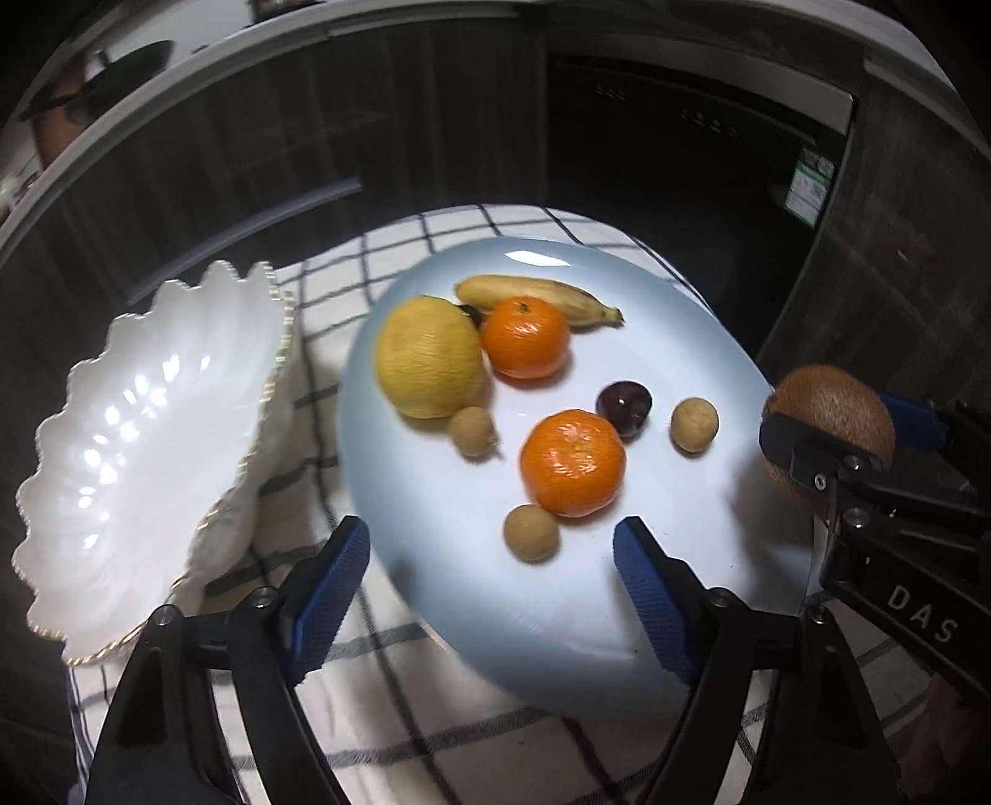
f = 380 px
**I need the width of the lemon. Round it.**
5 cm

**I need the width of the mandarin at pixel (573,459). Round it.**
4 cm

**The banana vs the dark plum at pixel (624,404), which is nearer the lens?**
The dark plum

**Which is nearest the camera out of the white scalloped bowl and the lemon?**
The lemon

